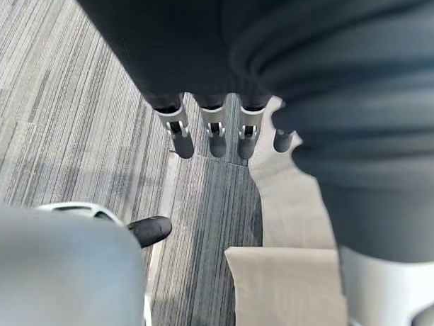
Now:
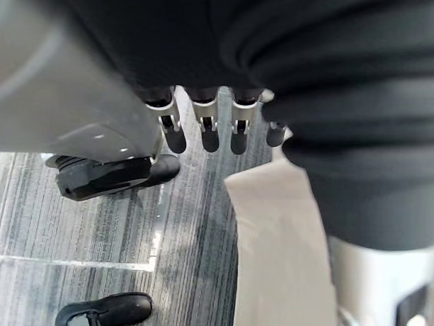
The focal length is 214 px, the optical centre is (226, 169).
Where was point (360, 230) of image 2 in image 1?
on the gripper
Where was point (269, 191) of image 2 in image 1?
[267, 267]
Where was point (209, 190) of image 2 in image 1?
[196, 245]
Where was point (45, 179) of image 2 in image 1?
hidden
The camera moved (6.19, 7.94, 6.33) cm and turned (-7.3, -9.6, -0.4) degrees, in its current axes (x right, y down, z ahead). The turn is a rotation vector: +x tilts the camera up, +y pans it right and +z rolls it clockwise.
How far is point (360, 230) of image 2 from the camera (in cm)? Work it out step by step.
Same point in image 1: it moves with the camera, so can't triangulate
Depth ≈ 6.4 cm
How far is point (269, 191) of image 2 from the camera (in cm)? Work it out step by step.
Same point in image 1: (267, 267)
Lens distortion: small
Without the rotation = (267, 267) rotated by (7.3, 9.6, 0.4) degrees = (302, 240)
Shift in y = 240 - 191 = 49 px
Pixels from centre = 240 - 169 = 71 px
Depth = (focal length · move down - pixels from centre · move ahead) / shift = (214 · 7.94 - 71 · 6.33) / 49 = (1699.16 - 449.43) / 49 = 1249.73 / 49 = 25.5 cm
